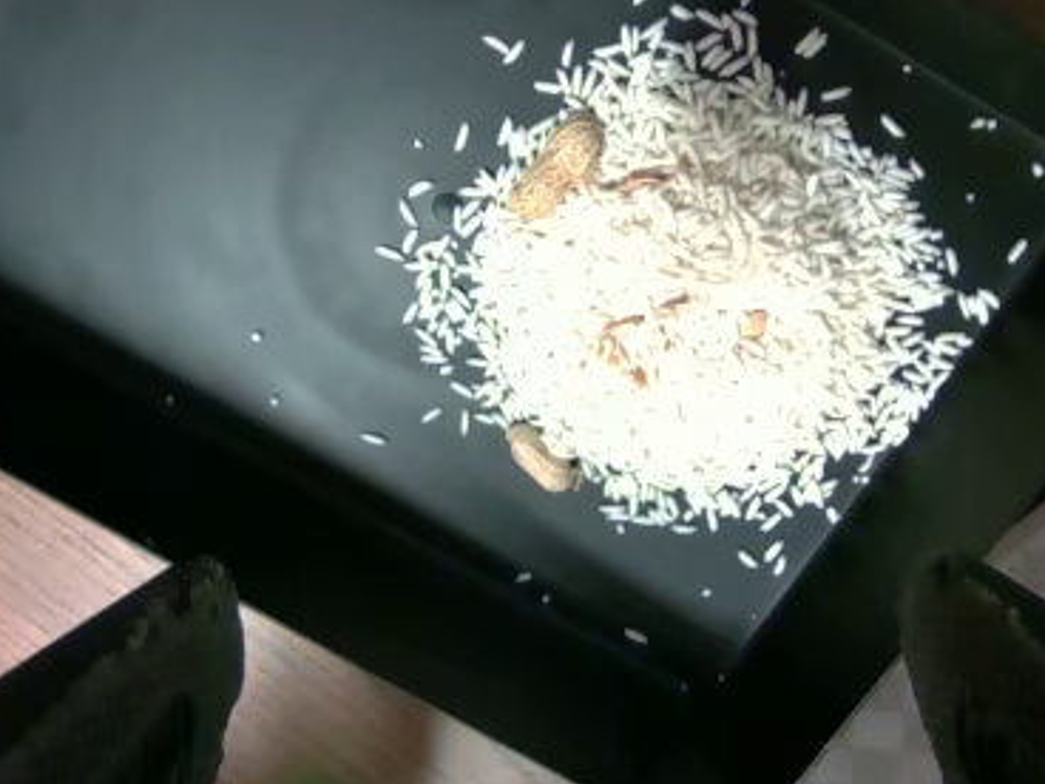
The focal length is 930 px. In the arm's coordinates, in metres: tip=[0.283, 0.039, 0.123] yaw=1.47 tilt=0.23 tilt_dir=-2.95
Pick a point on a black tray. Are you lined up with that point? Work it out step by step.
Black tray: at (117, 427)
Going straight down, the gripper lands at: (595, 298)
Gap right in the picture ≈ -0.119 m
Gap up in the picture ≈ -0.037 m
Picture right, in the arm's axes = (cos(yaw), sin(yaw)) = (cos(1.47), sin(1.47)) = (0.101, 0.995)
Picture up, in the arm's axes = (-sin(yaw), cos(yaw)) = (-0.995, 0.101)
Move = gap right × picture right + gap up × picture up = -0.119 × (0.101, 0.995) + (-0.037) × (-0.995, 0.101) = (0.025, -0.122) m
Target = tip + move = (0.283, 0.039) + (0.025, -0.122) = (0.308, -0.083) m
Length of the move = √(0.025² + (-0.122)²) = 0.125 m
Lined up (within 0.02 m)? 0.125 ≥ 0.02, so no
